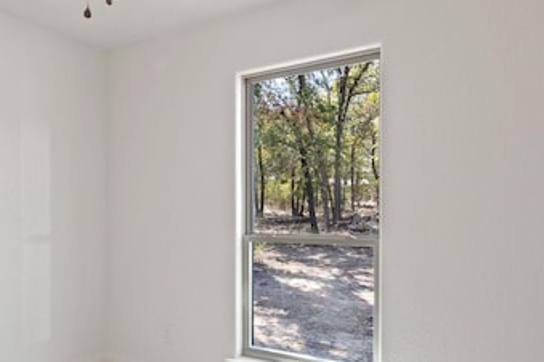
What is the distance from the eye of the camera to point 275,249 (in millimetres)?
2999

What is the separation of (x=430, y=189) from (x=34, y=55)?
2.59 meters

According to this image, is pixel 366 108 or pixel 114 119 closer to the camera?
pixel 366 108

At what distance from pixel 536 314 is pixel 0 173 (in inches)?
118

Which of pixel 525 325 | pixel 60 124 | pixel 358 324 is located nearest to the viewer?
pixel 525 325

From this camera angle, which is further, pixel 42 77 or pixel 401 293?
pixel 42 77

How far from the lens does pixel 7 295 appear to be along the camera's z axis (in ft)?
9.20

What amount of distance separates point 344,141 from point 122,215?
5.69ft

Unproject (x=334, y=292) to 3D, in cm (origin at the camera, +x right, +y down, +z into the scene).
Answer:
(36, 66, 279)

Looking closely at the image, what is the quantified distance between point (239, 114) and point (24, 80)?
55.6 inches

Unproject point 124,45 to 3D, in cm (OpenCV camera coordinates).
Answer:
(-110, -99, 357)

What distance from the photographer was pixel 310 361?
110 inches

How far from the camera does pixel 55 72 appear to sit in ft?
10.7

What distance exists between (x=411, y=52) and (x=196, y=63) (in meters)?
1.38

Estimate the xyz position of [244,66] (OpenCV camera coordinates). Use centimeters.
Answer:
(-18, -70, 306)

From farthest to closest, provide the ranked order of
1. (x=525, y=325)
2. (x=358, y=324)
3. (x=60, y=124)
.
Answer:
(x=60, y=124), (x=358, y=324), (x=525, y=325)

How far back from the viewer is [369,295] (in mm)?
2673

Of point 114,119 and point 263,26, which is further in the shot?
point 114,119

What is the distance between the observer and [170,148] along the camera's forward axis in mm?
3314

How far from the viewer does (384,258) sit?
257 centimetres

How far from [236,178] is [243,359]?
1.16 meters

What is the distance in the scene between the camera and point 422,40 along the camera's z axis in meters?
2.56

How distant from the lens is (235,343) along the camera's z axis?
117 inches
